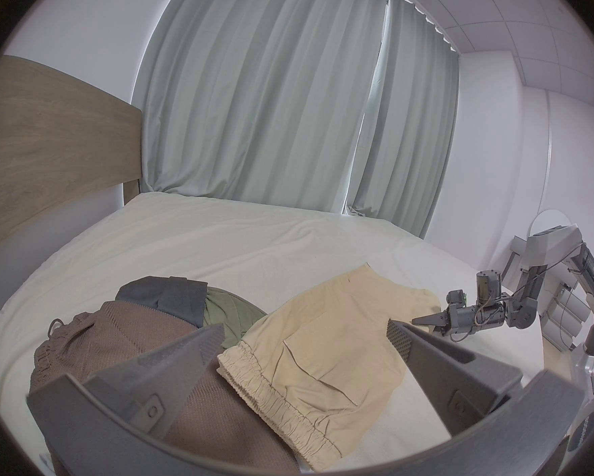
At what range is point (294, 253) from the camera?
0.54 m

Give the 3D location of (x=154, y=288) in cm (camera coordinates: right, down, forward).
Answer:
(-21.2, 7.5, 21.1)

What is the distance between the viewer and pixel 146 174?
0.77 m

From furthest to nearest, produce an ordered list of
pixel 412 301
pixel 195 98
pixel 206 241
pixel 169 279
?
pixel 195 98
pixel 206 241
pixel 412 301
pixel 169 279

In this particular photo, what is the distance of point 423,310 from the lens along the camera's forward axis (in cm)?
35.2

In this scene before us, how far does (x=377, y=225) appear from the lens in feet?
4.16

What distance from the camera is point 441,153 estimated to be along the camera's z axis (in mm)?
1507

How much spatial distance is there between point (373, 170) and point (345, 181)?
10.94 inches

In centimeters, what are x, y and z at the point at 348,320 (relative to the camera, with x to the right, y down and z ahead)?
(9.0, 14.6, 28.3)

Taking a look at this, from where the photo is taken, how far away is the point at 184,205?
2.422 ft

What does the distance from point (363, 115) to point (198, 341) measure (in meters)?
1.55

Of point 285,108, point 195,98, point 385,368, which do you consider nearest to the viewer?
point 385,368

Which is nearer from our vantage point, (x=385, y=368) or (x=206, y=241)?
(x=385, y=368)

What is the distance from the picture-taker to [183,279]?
0.858ft

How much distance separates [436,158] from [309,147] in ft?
5.05

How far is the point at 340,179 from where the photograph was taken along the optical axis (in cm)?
128.5

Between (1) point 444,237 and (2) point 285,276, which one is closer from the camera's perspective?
(2) point 285,276

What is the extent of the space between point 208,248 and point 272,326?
340mm

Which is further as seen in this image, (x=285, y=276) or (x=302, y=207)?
(x=302, y=207)

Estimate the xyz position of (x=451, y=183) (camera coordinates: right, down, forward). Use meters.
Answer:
(1.810, -0.642, 1.572)

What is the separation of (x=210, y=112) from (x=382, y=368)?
1.25m

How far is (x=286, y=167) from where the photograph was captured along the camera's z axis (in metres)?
1.12

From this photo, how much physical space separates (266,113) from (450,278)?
1.32 m
